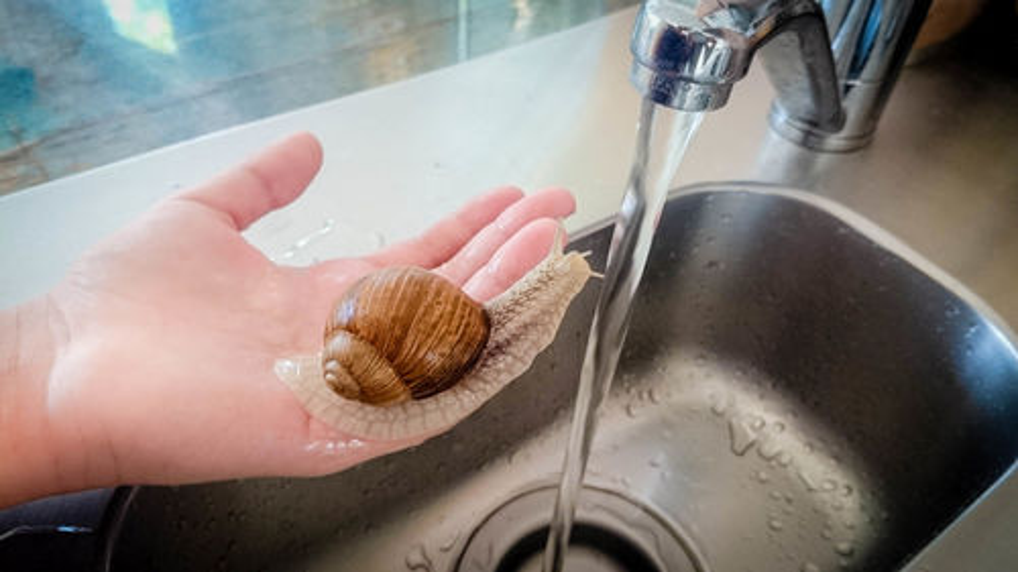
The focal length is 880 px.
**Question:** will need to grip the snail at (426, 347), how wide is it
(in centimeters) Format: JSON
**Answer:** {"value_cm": 4}

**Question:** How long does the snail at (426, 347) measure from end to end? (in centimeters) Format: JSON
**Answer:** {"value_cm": 9}

